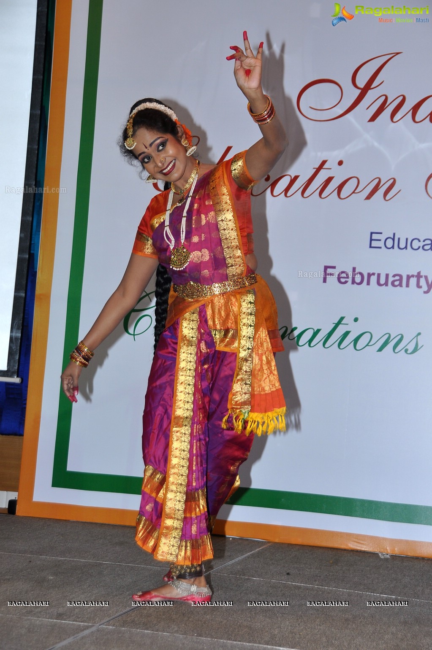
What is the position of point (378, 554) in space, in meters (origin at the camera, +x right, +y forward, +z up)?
(0.71, 5.74, -1.01)

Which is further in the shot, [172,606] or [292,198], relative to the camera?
[292,198]

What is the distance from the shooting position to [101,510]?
20.6ft

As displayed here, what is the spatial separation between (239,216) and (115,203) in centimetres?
232

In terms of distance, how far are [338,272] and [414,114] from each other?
797mm

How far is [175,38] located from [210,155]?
59 cm

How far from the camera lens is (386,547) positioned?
5.76m

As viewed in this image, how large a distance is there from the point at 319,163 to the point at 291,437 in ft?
4.20

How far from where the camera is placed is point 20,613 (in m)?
3.91

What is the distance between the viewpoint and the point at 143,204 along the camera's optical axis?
6.35 m

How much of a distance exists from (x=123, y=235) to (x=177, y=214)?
209cm

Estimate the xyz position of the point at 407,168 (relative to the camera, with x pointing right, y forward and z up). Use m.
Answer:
(0.87, 5.91, 0.71)

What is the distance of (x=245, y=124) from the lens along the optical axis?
20.3 feet

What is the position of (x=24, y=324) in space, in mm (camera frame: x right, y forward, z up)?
(-965, 6578, 4)

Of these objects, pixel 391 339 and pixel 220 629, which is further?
pixel 391 339

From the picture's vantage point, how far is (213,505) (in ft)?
14.5

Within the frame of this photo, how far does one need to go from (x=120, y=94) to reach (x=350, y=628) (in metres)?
3.33

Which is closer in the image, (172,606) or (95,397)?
(172,606)

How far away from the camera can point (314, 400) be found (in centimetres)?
600

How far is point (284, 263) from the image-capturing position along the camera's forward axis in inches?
240

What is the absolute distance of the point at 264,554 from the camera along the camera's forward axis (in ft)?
18.2
